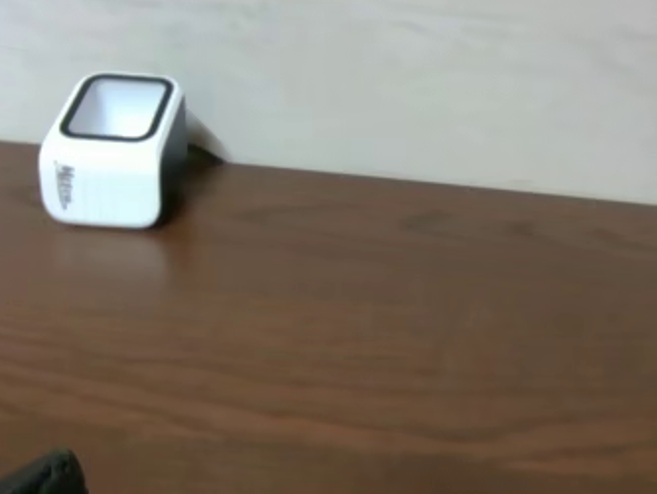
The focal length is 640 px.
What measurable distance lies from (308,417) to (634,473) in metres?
0.17

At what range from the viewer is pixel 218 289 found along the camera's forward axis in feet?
1.43

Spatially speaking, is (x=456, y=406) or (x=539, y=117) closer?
(x=456, y=406)

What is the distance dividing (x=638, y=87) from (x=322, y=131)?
0.28 metres

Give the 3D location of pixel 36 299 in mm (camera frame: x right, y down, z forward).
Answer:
(-182, 34, 424)

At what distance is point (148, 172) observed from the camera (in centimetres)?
47.7

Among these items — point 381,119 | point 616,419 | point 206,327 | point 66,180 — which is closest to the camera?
point 616,419

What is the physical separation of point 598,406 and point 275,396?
0.590ft

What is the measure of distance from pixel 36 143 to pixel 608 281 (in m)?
0.54

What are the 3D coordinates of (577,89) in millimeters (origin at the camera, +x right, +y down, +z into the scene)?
(215, -136, 537)

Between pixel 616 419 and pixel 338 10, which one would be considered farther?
pixel 338 10

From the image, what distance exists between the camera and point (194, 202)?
0.55m

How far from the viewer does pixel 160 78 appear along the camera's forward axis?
0.54m

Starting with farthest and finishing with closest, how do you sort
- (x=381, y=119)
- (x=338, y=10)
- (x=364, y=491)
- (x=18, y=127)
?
(x=18, y=127), (x=381, y=119), (x=338, y=10), (x=364, y=491)

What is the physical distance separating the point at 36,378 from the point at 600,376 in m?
0.32

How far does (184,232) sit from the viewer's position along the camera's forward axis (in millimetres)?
504

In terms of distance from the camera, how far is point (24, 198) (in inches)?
21.49

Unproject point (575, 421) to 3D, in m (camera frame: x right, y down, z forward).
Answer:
(0.134, 0.095, 0.330)

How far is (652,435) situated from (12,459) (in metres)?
0.32

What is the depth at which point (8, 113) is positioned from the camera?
2.099 feet

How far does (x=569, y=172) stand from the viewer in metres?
0.57

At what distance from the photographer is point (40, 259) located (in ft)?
1.52
